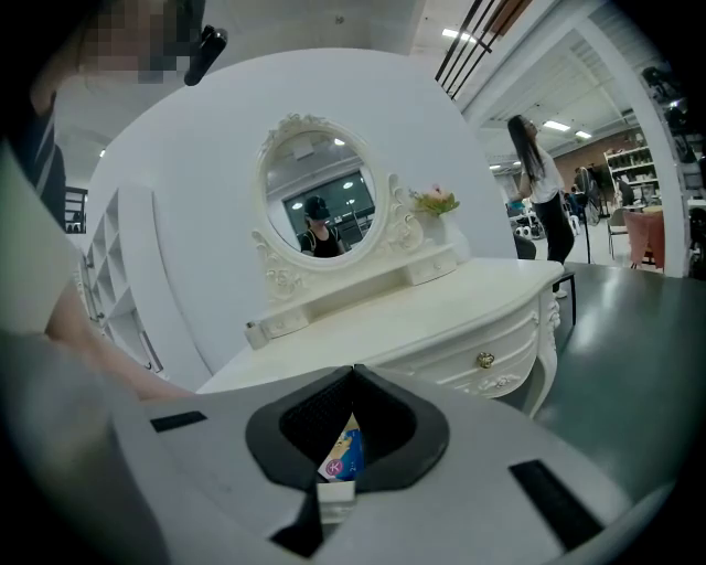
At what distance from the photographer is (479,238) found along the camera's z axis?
2.098ft

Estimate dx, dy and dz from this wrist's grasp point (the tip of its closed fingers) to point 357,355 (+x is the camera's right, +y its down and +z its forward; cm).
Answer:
(1.5, 7.4, 17.2)

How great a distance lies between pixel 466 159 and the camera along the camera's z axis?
0.591 metres

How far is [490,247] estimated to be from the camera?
2.123 feet

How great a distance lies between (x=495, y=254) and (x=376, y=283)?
24.19 inches

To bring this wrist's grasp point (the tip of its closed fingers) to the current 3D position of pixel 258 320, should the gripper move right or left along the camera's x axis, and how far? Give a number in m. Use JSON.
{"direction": "left", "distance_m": 0.324}

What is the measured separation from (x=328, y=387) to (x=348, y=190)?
27.24 inches

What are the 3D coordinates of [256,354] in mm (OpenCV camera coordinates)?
(-308, 227, 463)

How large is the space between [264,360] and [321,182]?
66.9 cm

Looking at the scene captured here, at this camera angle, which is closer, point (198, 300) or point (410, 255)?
point (410, 255)

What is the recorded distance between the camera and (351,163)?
1.969 feet

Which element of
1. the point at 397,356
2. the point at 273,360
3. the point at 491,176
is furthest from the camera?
the point at 491,176

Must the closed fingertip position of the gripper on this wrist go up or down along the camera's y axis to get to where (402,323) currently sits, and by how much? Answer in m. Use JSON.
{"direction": "down", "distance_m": 0.030}

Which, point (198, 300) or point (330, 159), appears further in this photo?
point (198, 300)

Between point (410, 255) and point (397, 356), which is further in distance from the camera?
point (410, 255)

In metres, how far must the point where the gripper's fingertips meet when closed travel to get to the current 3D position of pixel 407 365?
0.211

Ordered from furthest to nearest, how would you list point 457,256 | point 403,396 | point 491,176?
point 491,176
point 457,256
point 403,396

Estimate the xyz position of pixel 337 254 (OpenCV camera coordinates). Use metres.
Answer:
(-0.065, -0.115, 0.648)

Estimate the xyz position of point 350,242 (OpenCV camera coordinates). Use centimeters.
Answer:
(-1.3, -16.3, 64.4)

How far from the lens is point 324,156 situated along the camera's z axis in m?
0.593

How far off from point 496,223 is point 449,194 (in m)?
0.349

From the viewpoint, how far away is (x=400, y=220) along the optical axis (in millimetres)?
596

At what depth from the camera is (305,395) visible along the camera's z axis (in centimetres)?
6.5

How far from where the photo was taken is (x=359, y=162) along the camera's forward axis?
59.8 centimetres

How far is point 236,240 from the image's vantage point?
63.5 centimetres

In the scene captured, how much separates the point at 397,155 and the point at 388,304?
607 millimetres

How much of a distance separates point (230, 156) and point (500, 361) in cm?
119.8
